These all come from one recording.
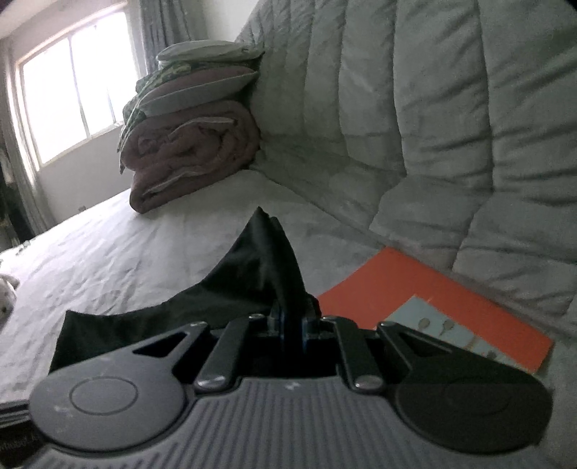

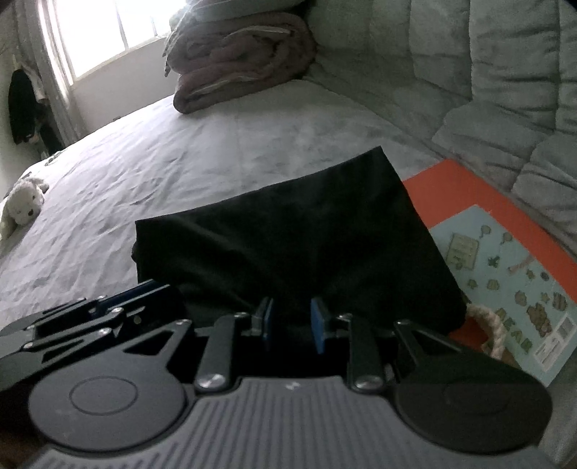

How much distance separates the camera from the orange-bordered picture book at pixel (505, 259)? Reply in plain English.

17.0 cm or so.

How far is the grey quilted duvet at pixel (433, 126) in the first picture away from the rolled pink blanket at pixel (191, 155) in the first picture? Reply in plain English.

The distance is about 80.4 cm.

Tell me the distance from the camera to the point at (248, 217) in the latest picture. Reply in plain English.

Maybe 20.0 cm.

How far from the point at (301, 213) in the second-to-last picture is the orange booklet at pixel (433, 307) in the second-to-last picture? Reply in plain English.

Close to 29.8 cm.

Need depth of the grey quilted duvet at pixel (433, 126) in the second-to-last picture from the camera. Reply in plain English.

That's 26.4 cm.

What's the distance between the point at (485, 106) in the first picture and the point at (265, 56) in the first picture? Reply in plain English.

About 80.5 cm apart.

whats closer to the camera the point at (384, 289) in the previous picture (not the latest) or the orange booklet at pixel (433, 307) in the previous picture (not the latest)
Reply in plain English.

Going with the orange booklet at pixel (433, 307) in the previous picture (not the latest).

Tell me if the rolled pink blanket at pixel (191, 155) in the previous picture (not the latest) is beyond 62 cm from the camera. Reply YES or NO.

YES.

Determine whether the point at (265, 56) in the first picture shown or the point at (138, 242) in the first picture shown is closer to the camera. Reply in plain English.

The nearer one is the point at (138, 242) in the first picture shown.

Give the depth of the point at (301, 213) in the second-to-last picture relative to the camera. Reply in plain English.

Roughly 47.6 cm from the viewpoint.

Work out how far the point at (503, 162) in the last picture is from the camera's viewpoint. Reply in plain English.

21.7 cm, roughly.

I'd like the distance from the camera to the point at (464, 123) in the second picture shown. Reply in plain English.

Somewhere near 27.1 cm.

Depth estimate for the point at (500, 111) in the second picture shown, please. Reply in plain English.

The camera is 22.8 cm from the point at (500, 111) in the second picture shown.

